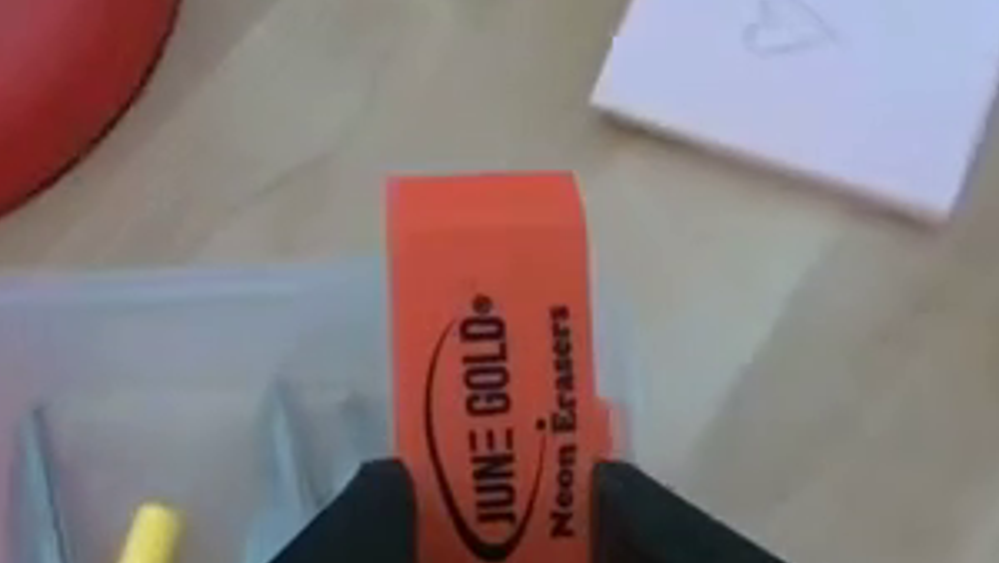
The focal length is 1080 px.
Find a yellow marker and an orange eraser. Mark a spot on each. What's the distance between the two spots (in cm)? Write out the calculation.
Yellow marker: pixel (151, 538), depth ≈ 19.5 cm
Orange eraser: pixel (501, 418), depth ≈ 10.4 cm
Gap across the image ≈ 6.3 cm
Depth gap = 19.5 − 10.4 = 9.1 cm
Straight-line distance = √(gap across the image² + depth gap²) = √(6.3² + 9.1²) = 11.1 cm
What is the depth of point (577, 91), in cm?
24.1
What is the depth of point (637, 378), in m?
0.21
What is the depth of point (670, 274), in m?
0.22
